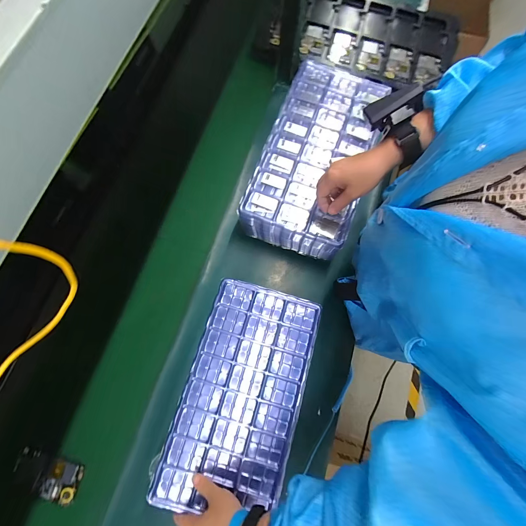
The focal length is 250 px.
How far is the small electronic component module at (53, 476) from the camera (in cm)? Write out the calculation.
Endpoints: (14, 466), (78, 487)
Physical size: about 12.4 cm
Apparent size = sqrt((78 - 14)^2 + (487 - 466)^2) = 67 px
Distance from the camera = focal length * physical size / apparent size = 250 * 12.4 / 67 = 46.3 cm
